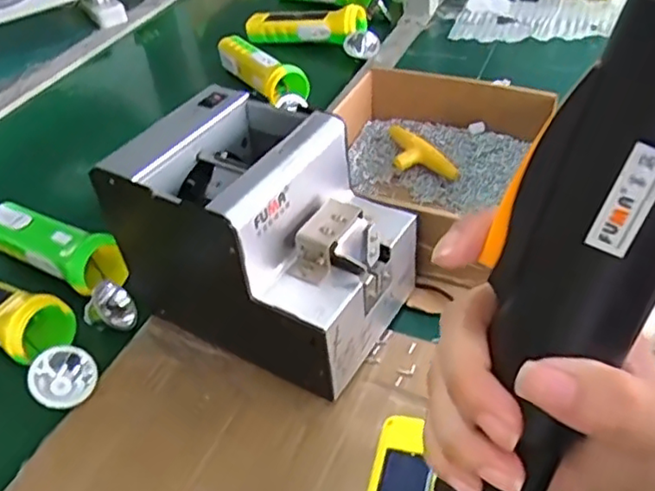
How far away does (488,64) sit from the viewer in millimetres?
768

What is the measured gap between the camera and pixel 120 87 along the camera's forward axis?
1036 mm

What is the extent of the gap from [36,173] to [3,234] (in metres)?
0.527

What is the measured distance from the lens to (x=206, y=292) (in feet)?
1.540

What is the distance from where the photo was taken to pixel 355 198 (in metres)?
0.472

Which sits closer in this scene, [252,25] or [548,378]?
[548,378]

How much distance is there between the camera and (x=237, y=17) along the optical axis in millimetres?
1320

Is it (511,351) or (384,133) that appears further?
(384,133)

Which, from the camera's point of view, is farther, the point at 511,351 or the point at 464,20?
the point at 464,20

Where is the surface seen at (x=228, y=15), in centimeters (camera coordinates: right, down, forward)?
(-19.9, -46.3, 128.0)

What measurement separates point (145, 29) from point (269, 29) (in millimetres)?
303

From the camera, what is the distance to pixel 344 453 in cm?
41.1

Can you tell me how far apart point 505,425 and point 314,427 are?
9.75 inches

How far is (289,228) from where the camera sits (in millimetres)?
430

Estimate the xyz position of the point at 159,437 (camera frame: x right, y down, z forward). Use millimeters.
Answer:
(-112, 128, 425)

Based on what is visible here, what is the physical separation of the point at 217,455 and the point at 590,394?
0.955 feet

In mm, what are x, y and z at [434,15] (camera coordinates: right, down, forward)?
(147, -317, 879)

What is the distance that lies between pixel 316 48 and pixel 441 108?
277 mm

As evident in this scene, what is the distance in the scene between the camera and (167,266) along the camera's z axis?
467 mm

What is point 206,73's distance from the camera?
1.184m

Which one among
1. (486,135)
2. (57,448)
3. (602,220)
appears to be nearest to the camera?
(602,220)

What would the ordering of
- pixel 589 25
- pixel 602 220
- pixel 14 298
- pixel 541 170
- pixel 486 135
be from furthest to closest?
pixel 589 25 > pixel 486 135 > pixel 14 298 > pixel 541 170 > pixel 602 220

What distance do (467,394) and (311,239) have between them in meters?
0.224
